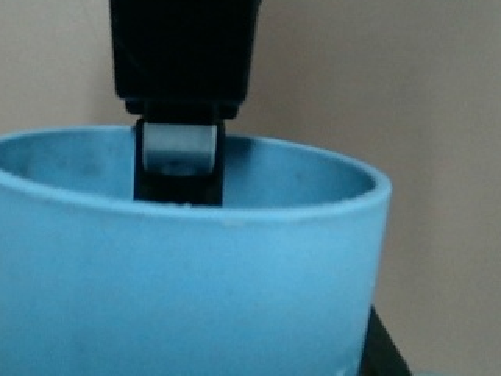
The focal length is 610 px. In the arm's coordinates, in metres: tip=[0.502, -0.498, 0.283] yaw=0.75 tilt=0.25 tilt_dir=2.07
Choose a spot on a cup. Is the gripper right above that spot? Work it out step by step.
Cup: pixel (156, 339)
Spot straight below the gripper: (160, 336)
Offset right in the image ~ 0.000 m
Offset up in the image ~ 0.013 m
Image right, in the arm's axes = (cos(yaw), sin(yaw)) = (cos(0.75), sin(0.75)) = (0.732, 0.682)
Image up, in the arm's axes = (-sin(yaw), cos(yaw)) = (-0.682, 0.732)
Move = offset right * image right + offset up * image up = 0.000 * (0.732, 0.682) + 0.013 * (-0.682, 0.732) = (-0.009, 0.010) m
Goal = tip + move = (0.502, -0.498) + (-0.009, 0.010) = (0.493, -0.488) m
Distance to move = sqrt((-0.009)**2 + 0.010**2) = 0.013 m
Lined up (within 0.02 m)? 0.013 < 0.02, so yes
